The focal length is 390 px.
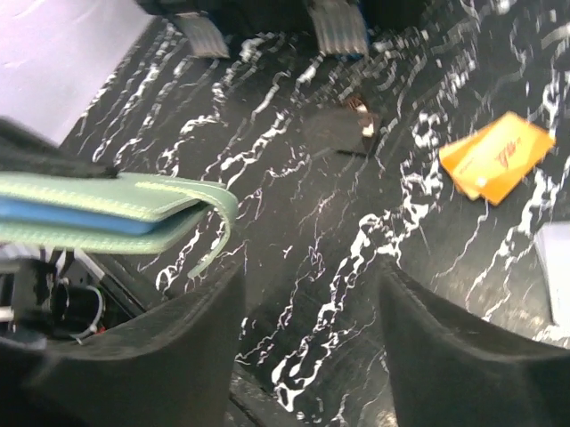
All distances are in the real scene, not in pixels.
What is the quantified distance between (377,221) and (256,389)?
218 mm

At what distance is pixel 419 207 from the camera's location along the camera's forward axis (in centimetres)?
39.3

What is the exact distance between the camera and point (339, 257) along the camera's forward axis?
41.3 cm

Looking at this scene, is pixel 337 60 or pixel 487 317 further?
pixel 337 60

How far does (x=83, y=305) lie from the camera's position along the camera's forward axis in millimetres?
495

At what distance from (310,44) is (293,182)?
0.21 metres

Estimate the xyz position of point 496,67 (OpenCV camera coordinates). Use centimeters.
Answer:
(23.4, -16.2, 40.9)

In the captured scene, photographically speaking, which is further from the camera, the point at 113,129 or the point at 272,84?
the point at 113,129

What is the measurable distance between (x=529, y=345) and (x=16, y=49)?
0.76 meters

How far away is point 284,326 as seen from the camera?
41.4cm

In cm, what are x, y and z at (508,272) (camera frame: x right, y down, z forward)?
(20.4, 5.4, 33.7)

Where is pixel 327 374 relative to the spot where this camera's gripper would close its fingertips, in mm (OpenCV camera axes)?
(32, 139, 229)

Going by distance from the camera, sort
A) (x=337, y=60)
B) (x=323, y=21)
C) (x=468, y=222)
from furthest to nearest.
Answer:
(x=337, y=60) > (x=323, y=21) > (x=468, y=222)

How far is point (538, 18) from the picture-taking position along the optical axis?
406 millimetres

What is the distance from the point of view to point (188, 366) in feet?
0.28

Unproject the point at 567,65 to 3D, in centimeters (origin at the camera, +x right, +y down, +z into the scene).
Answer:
(29.2, -15.3, 37.5)

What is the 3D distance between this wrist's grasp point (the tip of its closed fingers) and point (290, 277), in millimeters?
286

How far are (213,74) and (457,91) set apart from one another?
361mm

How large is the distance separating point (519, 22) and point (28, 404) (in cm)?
52.7

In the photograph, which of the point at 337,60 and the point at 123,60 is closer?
the point at 337,60

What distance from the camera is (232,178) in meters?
0.52

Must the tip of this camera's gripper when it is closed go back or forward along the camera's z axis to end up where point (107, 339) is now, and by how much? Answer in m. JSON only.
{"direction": "back", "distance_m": 0.072}

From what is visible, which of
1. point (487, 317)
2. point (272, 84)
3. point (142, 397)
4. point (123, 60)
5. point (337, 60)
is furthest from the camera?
point (123, 60)

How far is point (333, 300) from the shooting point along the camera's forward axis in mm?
400

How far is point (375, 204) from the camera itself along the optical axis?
41.6 cm

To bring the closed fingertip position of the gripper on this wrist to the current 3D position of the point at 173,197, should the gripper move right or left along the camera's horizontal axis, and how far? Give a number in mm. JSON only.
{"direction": "left", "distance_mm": 49}

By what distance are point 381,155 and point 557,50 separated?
0.21 metres
